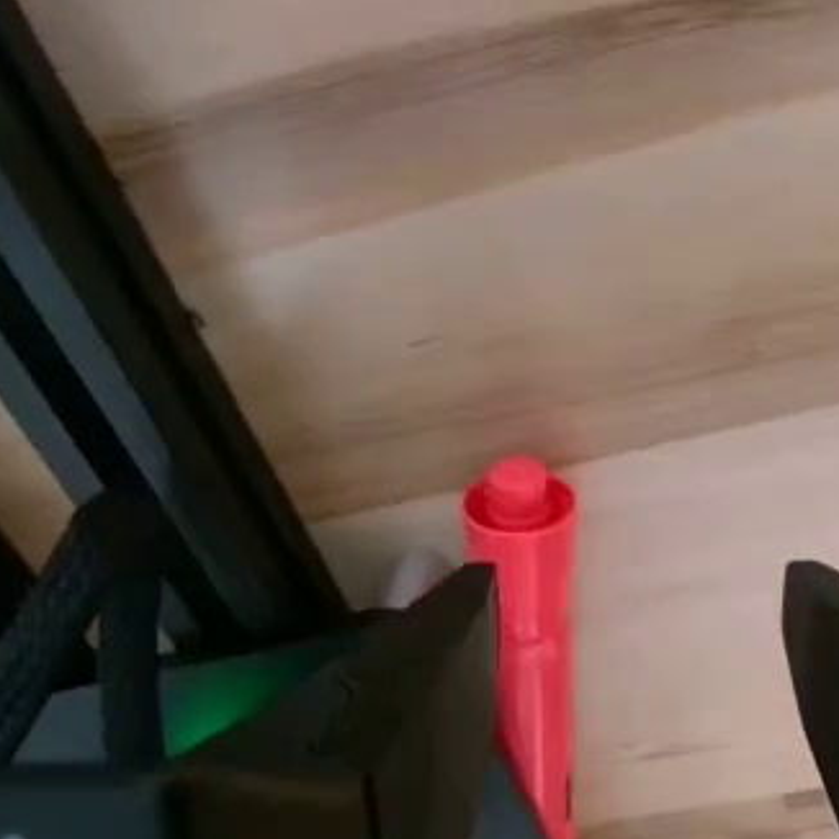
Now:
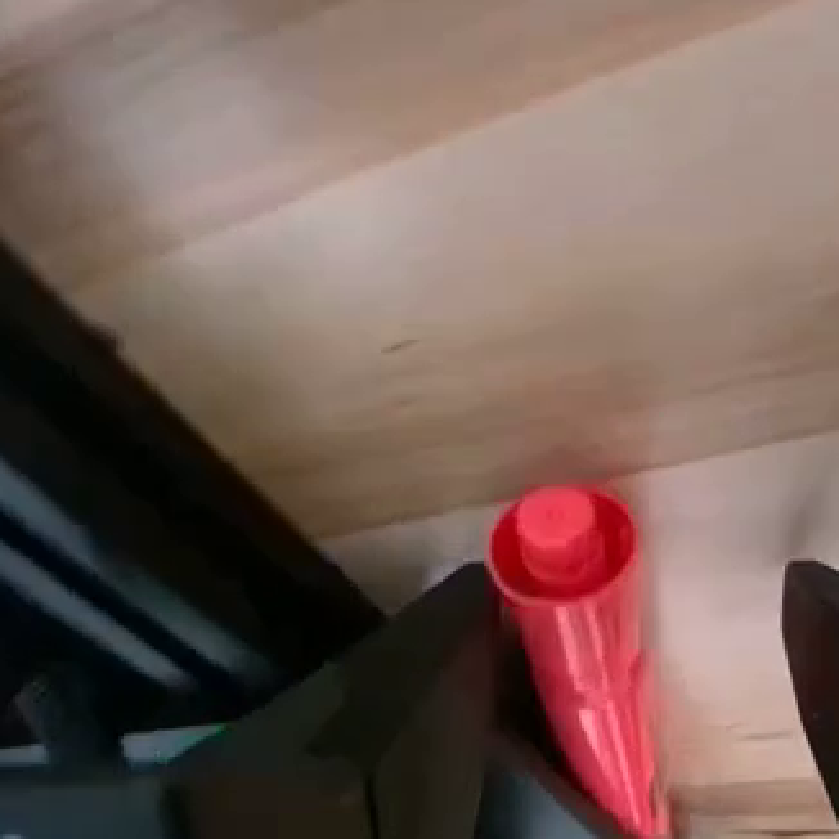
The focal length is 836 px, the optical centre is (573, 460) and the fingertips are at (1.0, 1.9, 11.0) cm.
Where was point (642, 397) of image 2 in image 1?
[582, 394]
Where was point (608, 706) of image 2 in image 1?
[541, 661]
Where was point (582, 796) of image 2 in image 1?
[516, 783]
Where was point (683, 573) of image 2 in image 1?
[599, 562]
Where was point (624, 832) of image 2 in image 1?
[545, 832]
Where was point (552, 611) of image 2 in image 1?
[511, 543]
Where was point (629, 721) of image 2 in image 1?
[557, 698]
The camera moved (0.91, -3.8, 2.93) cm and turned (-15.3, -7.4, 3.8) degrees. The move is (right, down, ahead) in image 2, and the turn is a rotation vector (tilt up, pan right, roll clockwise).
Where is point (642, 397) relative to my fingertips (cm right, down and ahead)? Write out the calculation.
Same point in image 1: (582, 394)
Lens distortion: small
With the camera's turn undone = (582, 394) rotated by (15.3, 7.4, -3.8) degrees = (683, 153)
Shift in y = 153 − 397 = -244 px
Pixels from centre = 153 − 460 = -307 px
Depth = (focal length × move down − pixels from centre × move ahead) / shift = (836 × (-3.8) − (-307) × 2.93) / (-244) = (-3176.8 − (-899.51)) / (-244) = -2277.29 / (-244) = 9.3 cm
Right of the camera = (x − centre x) × depth / focal length = (642 − 573) × 9.3 / 836 = 0.8 cm
Down from the camera = (y − centre y) × depth / focal length = (397 − 460) × 9.3 / 836 = -0.7 cm
Offset = (right, down, depth) − fingertips = (0.8, -0.7, 9.3) − (1.0, 1.9, 11.0) = (-0.2, -2.6, -1.7) cm
Between the fingers? no
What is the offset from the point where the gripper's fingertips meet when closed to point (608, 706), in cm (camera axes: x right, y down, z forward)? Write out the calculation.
Same point in image 1: (541, 661)
Lens distortion: small
With the camera's turn undone = (541, 661) rotated by (15.3, 7.4, -3.8) degrees = (655, 432)
Shift in y = 432 − 706 = -274 px
Pixels from centre = 432 − 460 = -28 px
Depth = (focal length × move down − pixels from centre × move ahead) / shift = (836 × (-3.8) − (-28) × 2.93) / (-274) = (-3176.8 − (-82.04)) / (-274) = -3094.76 / (-274) = 11.3 cm
Right of the camera = (x − centre x) × depth / focal length = (608 − 573) × 11.3 / 836 = 0.5 cm
Down from the camera = (y − centre y) × depth / focal length = (706 − 460) × 11.3 / 836 = 3.3 cm
Offset = (right, down, depth) − fingertips = (0.5, 3.3, 11.3) − (1.0, 1.9, 11.0) = (-0.5, 1.4, 0.3) cm
Between the fingers? maybe
